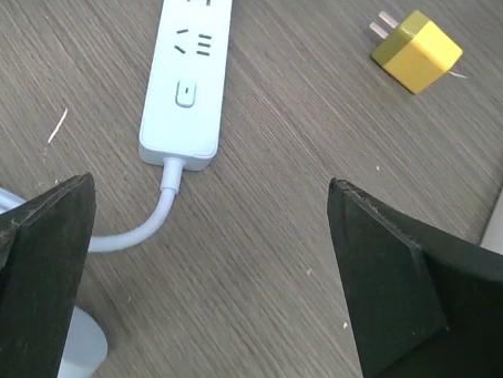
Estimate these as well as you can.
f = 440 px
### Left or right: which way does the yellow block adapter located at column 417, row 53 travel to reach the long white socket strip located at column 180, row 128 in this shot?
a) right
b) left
b

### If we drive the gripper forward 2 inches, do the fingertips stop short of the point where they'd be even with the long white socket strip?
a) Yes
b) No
a

